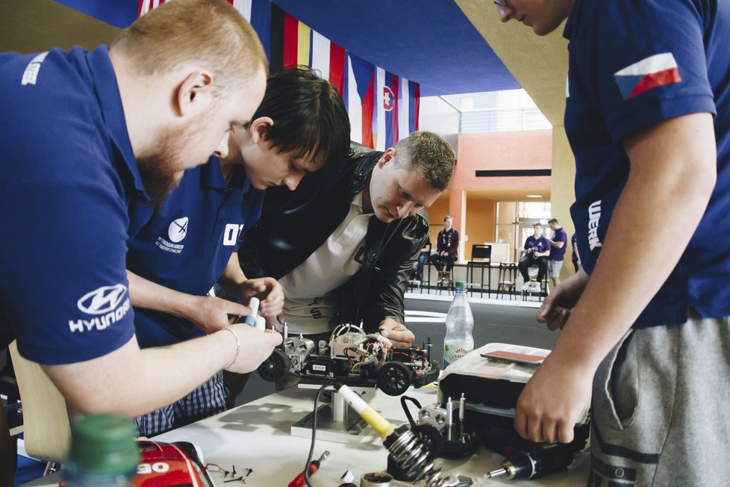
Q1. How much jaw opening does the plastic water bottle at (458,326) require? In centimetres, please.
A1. 8.1 cm.

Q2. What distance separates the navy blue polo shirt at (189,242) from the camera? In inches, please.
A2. 55.4 in.

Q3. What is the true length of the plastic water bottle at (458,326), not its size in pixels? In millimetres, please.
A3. 260 mm.

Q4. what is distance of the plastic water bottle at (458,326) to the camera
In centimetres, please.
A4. 221.0 cm.

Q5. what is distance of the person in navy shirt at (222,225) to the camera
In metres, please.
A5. 1.454 m.

